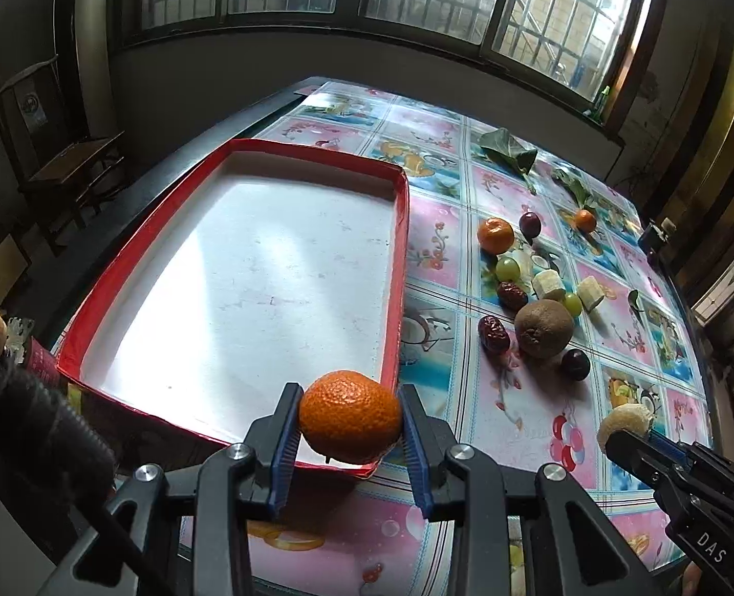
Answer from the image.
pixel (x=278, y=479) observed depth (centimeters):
7.1
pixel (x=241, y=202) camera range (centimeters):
27.4
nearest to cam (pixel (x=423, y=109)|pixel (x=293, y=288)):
pixel (x=293, y=288)
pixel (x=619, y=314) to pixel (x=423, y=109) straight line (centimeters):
49.2
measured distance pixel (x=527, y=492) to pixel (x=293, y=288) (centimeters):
19.3
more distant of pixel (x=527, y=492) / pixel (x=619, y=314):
pixel (x=619, y=314)
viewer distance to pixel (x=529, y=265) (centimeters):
30.5
